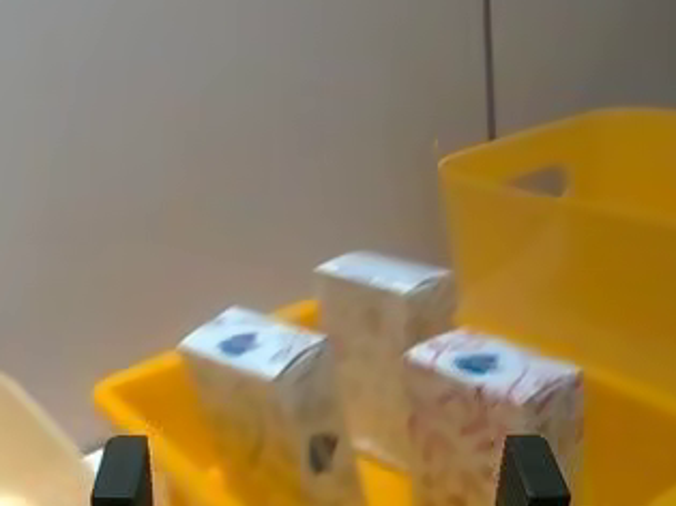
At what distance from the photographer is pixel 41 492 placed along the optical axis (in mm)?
399

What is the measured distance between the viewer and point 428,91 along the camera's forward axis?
1.904 feet

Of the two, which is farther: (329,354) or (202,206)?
(202,206)

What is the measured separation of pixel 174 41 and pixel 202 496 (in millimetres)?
257

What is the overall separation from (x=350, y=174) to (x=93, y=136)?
0.18 m

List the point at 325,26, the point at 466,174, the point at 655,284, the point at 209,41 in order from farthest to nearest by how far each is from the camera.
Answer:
1. the point at 466,174
2. the point at 325,26
3. the point at 209,41
4. the point at 655,284

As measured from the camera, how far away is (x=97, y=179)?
1.476 ft

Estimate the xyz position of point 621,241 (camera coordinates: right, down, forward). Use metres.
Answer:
(0.141, -0.006, 0.431)

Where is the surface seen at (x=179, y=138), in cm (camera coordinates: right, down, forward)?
(-8.9, -6.4, 47.4)

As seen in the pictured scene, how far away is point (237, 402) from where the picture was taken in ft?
1.15

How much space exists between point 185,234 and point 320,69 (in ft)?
0.43

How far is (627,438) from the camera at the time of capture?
35.9 cm

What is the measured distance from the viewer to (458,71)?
1.946 ft

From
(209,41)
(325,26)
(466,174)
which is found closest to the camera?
(209,41)

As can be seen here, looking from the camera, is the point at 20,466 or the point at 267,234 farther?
the point at 267,234

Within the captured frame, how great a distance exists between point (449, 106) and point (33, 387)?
13.06 inches

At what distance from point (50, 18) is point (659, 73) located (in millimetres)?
517

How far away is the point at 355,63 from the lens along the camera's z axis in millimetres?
537

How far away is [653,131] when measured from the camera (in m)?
0.62

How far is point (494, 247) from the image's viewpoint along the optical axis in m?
0.52

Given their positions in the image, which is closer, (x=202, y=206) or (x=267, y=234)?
(x=202, y=206)

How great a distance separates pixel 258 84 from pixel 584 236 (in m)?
0.20

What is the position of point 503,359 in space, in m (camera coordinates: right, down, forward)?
(0.061, 0.040, 0.317)
